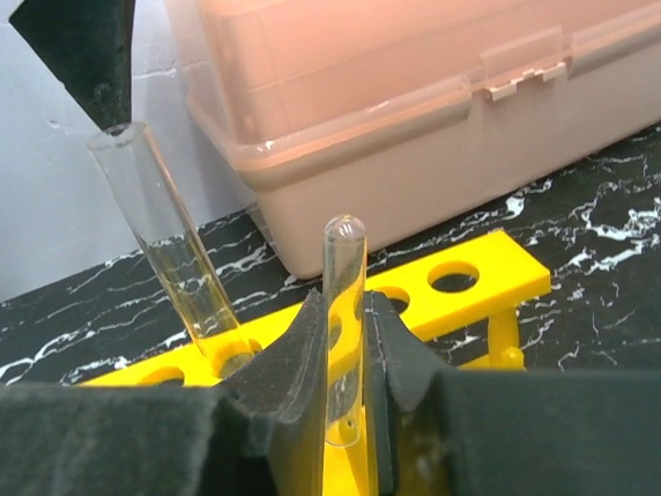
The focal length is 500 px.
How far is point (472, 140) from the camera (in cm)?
37.2
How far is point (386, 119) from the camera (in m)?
0.328
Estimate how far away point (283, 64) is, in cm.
29.8
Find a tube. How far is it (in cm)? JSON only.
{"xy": [124, 147], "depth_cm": 13.9}
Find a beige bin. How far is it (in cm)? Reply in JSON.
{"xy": [406, 80], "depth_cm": 33.0}
